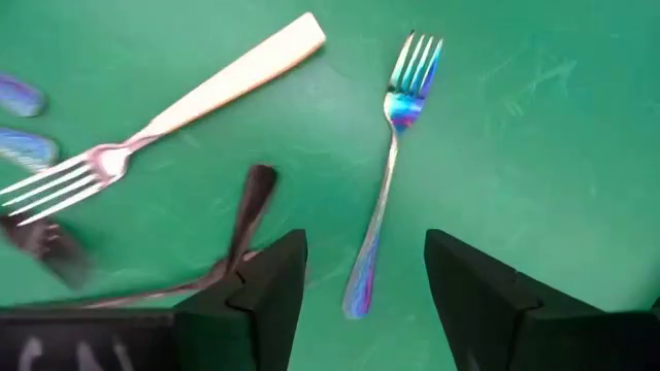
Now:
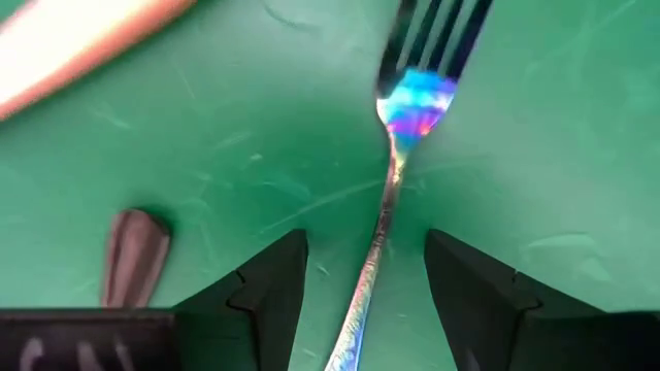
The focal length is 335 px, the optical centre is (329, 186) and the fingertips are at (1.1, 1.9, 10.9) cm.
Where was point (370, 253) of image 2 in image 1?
[382, 192]
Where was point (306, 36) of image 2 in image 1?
[349, 80]
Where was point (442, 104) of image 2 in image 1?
[418, 108]
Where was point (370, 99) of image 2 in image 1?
[381, 109]
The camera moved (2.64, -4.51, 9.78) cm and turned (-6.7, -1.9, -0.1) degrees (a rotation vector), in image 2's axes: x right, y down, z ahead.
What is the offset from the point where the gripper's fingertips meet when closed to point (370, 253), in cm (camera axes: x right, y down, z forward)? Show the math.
Match in image 1: (382, 192)
Lens distortion: small
With the camera's turn undone = (382, 192) rotated by (6.7, 1.9, 0.1) degrees = (394, 153)
Shift in y = 153 - 253 = -100 px
Pixels from centre = 153 - 186 = -33 px
Depth = (focal length · move down - pixels from centre · move ahead) / shift = (335 · (-4.51) - (-33) · 9.78) / (-100) = (-1510.85 - (-322.74)) / (-100) = -1188.11 / (-100) = 11.9 cm
Right of the camera = (x - centre x) · depth / focal length = (370 - 329) · 11.9 / 335 = 1.5 cm
Down from the camera = (y - centre y) · depth / focal length = (253 - 186) · 11.9 / 335 = 2.4 cm
Offset = (right, down, depth) - fingertips = (1.5, 2.4, 11.9) - (1.1, 1.9, 10.9) = (0.4, 0.5, 1.0) cm
Would the fingertips close on that exact spot? maybe
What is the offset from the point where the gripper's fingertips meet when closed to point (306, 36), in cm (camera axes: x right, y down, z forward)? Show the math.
Match in image 1: (349, 80)
Lens distortion: small
With the camera's turn undone = (349, 80) rotated by (6.7, 1.9, 0.1) degrees = (362, 35)
Shift in x = 362 - 306 = 56 px
Pixels from centre = 362 - 329 = 33 px
Depth = (focal length · move right - pixels from centre · move ahead) / shift = (335 · 2.64 - 33 · 9.78) / 56 = (884.4 - 322.74) / 56 = 561.66 / 56 = 10.0 cm
Right of the camera = (x - centre x) · depth / focal length = (306 - 329) · 10.0 / 335 = -0.7 cm
Down from the camera = (y - centre y) · depth / focal length = (36 - 186) · 10.0 / 335 = -4.5 cm
Offset = (right, down, depth) - fingertips = (-0.7, -4.5, 10.0) - (1.1, 1.9, 10.9) = (-1.8, -6.4, -0.9) cm
Would the fingertips close on that exact spot? no
